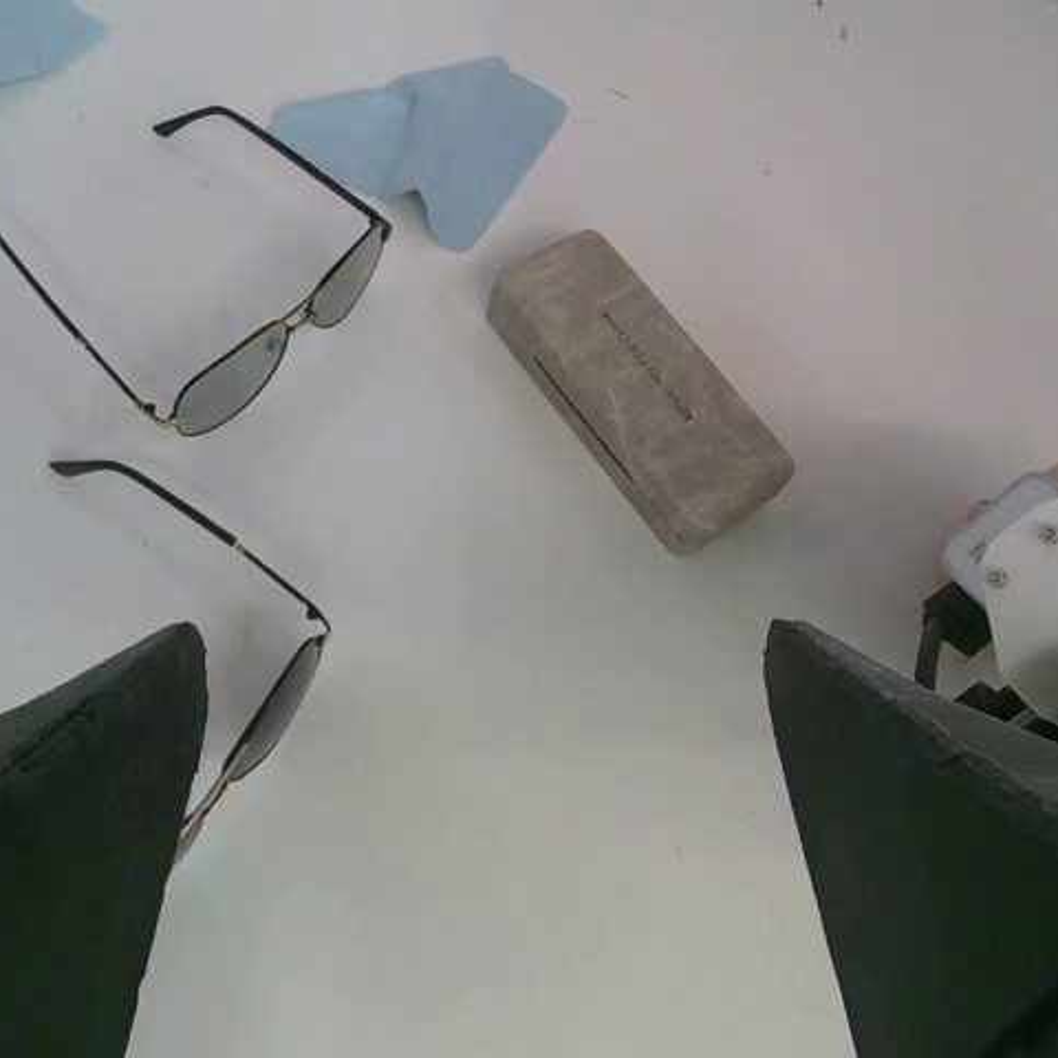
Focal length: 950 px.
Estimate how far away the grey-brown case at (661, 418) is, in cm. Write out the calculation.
True size ≈ 16.0 cm
Edge pixels: (531, 253), (742, 520)
Size in pixels = √((742 − 531)² + (520 − 253)²) = 340 px
Depth = focal length × true size ÷ size in pixels = 950 × 16.0 ÷ 340 = 44.7 cm
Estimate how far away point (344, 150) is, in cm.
49.8
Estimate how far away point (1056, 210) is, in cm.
59.4
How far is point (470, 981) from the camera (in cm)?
35.5
